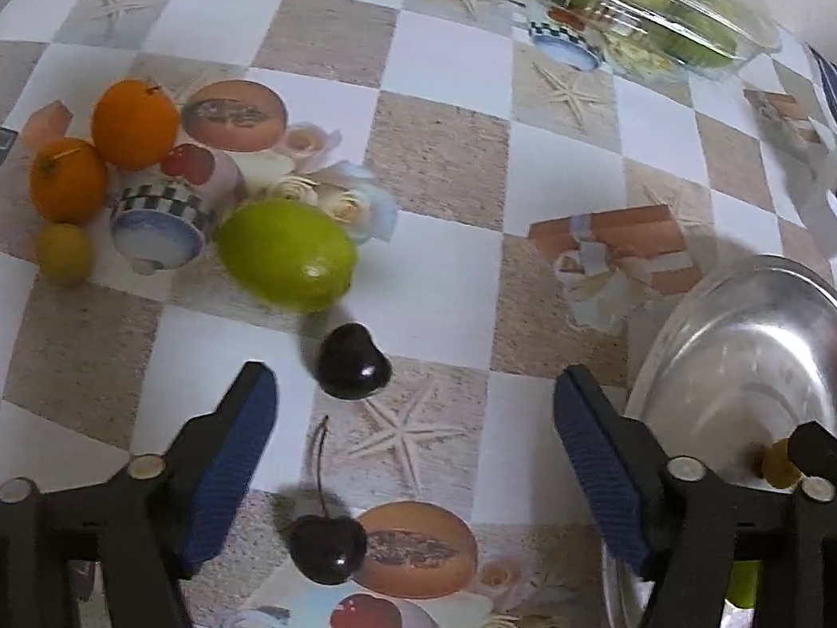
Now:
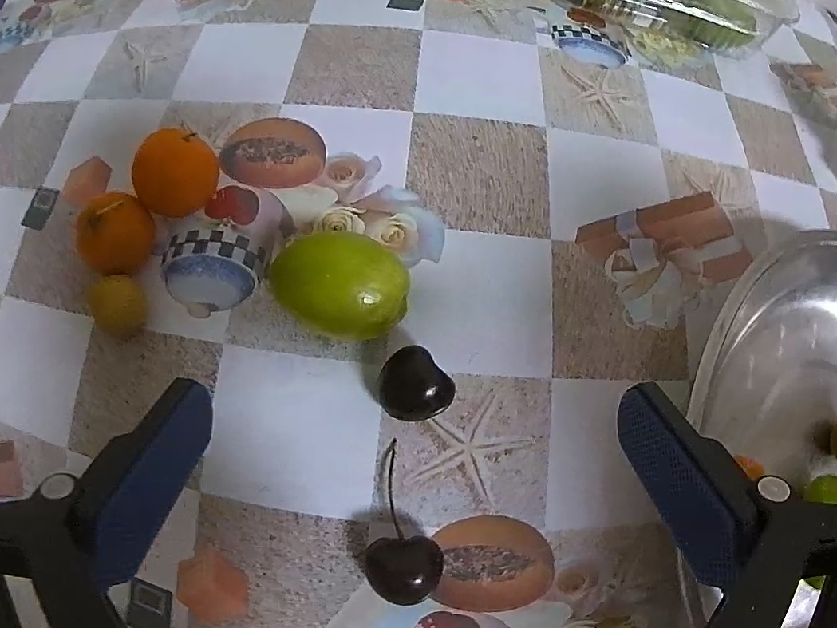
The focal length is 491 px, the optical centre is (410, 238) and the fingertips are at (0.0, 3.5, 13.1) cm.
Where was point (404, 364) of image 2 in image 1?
[343, 341]
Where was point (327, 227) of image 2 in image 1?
[280, 196]
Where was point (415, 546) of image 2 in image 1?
[340, 525]
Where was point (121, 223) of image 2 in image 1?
[76, 171]
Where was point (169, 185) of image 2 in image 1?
[127, 137]
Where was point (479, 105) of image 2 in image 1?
[446, 91]
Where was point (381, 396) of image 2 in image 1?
[317, 371]
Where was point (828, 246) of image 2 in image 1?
[780, 273]
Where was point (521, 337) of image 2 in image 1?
[463, 326]
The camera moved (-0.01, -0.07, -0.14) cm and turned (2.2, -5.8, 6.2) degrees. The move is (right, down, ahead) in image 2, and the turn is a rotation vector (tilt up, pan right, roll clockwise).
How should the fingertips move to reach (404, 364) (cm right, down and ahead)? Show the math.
Same point in image 1: (343, 341)
Lens distortion: small
Without the rotation = (343, 341) rotated by (-2.2, 5.8, -6.2) degrees = (405, 364)
Shift in x = 405 - 404 = 1 px, too small to triangulate
Estimated depth: about 16.8 cm
Right of the camera = (x - centre x) * depth / focal length = (404 - 410) * 16.8 / 491 = -0.2 cm
Down from the camera = (y - centre y) * depth / focal length = (364 - 238) * 16.8 / 491 = 4.3 cm
From the fingertips = (right, down, depth) - fingertips = (-0.2, 4.3, 16.8) - (0.0, 3.5, 13.1) = (-0.2, 0.8, 3.7) cm
Between the fingers? no
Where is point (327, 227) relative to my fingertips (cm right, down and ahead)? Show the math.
Same point in image 1: (280, 196)
Lens distortion: small
Without the rotation = (280, 196) rotated by (-2.2, 5.8, -6.2) degrees = (329, 227)
Shift in x = 329 - 327 = 2 px, too small to triangulate
Estimated depth: about 21.1 cm
Right of the camera = (x - centre x) * depth / focal length = (327 - 410) * 21.1 / 491 = -3.6 cm
Down from the camera = (y - centre y) * depth / focal length = (227 - 238) * 21.1 / 491 = -0.5 cm
From the fingertips = (right, down, depth) - fingertips = (-3.6, -0.5, 21.1) - (0.0, 3.5, 13.1) = (-3.6, -4.0, 8.0) cm
Between the fingers? no
